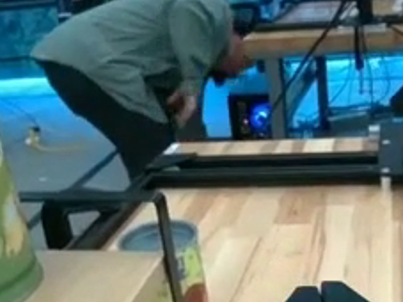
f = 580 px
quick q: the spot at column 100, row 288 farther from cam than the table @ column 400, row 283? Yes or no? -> no
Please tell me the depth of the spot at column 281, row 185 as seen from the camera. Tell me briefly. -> The spot at column 281, row 185 has a depth from the camera of 29.4 inches.
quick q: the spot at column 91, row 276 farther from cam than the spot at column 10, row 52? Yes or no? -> no
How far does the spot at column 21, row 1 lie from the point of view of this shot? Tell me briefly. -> The spot at column 21, row 1 is at a depth of 193.9 inches.
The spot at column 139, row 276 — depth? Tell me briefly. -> The camera sees the spot at column 139, row 276 at a depth of 10.9 inches.
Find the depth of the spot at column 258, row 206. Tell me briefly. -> In camera coordinates, the spot at column 258, row 206 has a depth of 27.2 inches.
